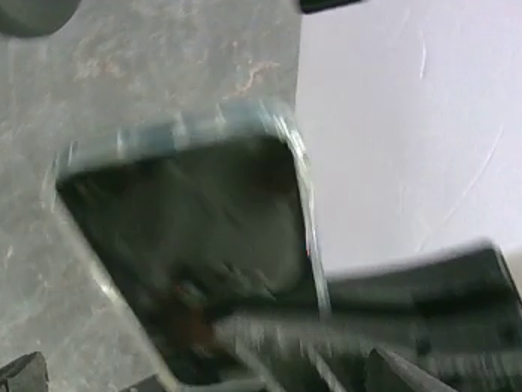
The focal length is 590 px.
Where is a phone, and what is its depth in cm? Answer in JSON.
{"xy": [189, 208], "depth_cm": 17.0}
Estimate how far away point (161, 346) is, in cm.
23.2
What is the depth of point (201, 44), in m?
0.544
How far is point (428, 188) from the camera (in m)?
0.817
